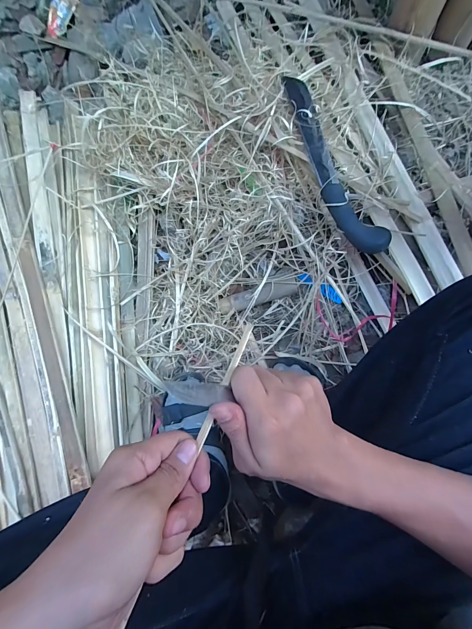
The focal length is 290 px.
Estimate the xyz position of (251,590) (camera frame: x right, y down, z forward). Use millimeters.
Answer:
(17, 303, 321)

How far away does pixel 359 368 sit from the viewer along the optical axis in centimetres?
41.0

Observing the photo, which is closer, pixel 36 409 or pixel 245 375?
pixel 245 375

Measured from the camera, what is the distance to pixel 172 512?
0.177 meters

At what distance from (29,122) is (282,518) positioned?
0.932 metres

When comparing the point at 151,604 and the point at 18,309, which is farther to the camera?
the point at 18,309

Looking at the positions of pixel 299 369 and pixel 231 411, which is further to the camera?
pixel 299 369

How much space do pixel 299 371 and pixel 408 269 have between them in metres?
0.254

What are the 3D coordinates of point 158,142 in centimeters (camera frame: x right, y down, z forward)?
(-15.5, -34.6, 58.8)

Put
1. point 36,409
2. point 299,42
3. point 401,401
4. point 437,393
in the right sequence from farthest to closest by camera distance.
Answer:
1. point 299,42
2. point 36,409
3. point 401,401
4. point 437,393

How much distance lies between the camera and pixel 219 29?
0.690 meters

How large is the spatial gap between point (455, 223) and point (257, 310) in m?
0.366

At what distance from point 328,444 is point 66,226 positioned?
2.085ft

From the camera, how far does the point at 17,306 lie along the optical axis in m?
0.578

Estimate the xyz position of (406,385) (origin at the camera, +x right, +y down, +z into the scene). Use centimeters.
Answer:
(19.0, 7.9, 32.5)

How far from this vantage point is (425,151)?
0.500 metres

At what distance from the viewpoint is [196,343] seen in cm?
59.0

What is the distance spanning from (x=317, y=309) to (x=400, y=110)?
0.396 meters

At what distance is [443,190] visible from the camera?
18.92 inches

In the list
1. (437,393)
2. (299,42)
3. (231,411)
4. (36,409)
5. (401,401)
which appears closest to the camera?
(231,411)

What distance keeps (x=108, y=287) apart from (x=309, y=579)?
22.47 inches

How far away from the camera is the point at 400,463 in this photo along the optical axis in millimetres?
258

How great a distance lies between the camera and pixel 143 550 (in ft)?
0.493
